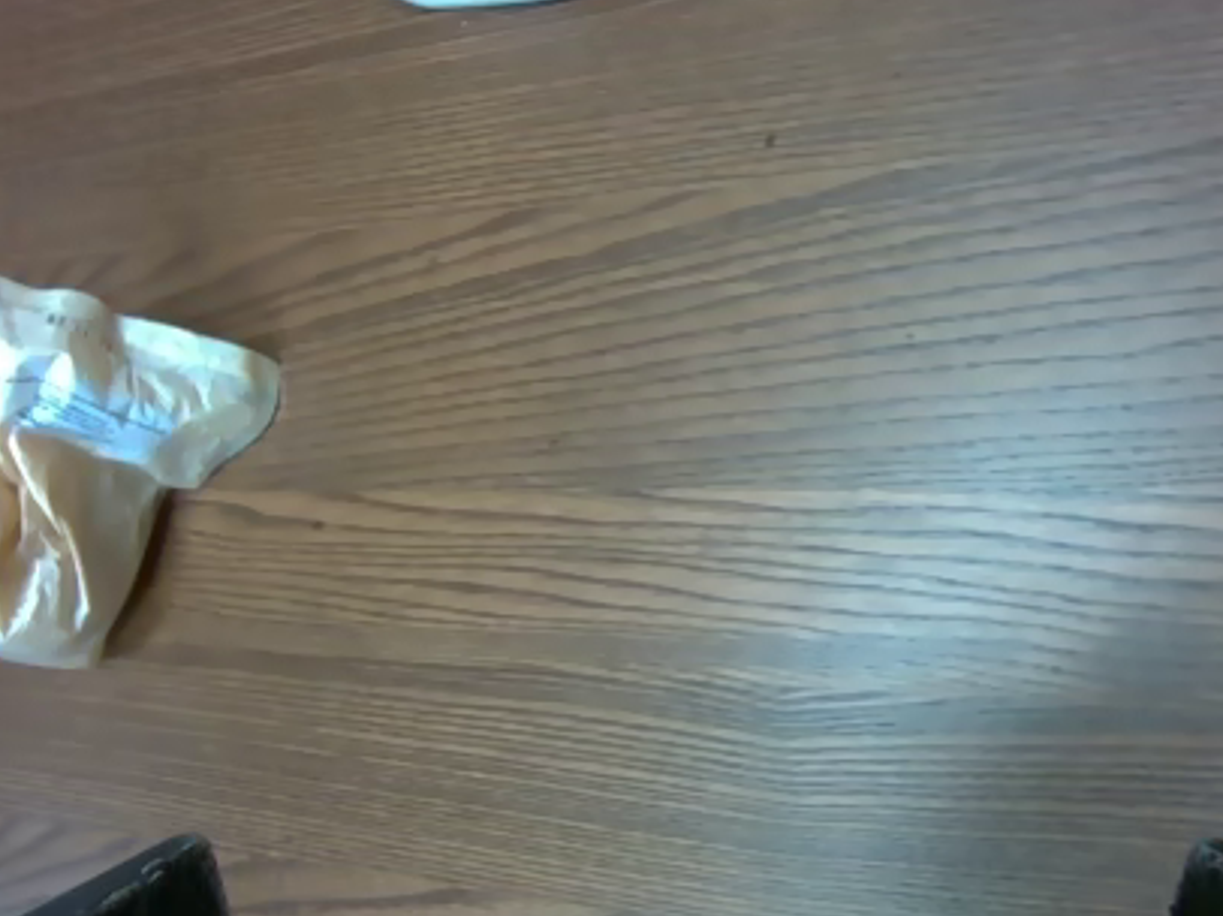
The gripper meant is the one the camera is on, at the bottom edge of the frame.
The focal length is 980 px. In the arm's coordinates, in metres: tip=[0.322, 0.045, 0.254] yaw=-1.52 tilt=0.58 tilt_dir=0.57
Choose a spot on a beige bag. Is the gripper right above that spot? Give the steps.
Beige bag: pixel (109, 405)
Going straight down, the gripper lands at: (925, 683)
Gap right in the image ≈ -0.342 m
Gap up in the image ≈ 0.110 m
Image right, in the arm's axes = (cos(yaw), sin(yaw)) = (cos(-1.52), sin(-1.52)) = (0.051, -0.999)
Image up, in the arm's axes = (-sin(yaw), cos(yaw)) = (0.999, 0.051)
Move = gap right × image right + gap up × image up = -0.342 × (0.051, -0.999) + 0.110 × (0.999, 0.051) = (0.092, 0.347) m
Target = tip + move = (0.322, 0.045) + (0.092, 0.347) = (0.414, 0.392) m
Length of the move = √(0.092² + 0.347²) = 0.359 m
Lined up (within 0.02 m)? 0.359 ≥ 0.02, so no
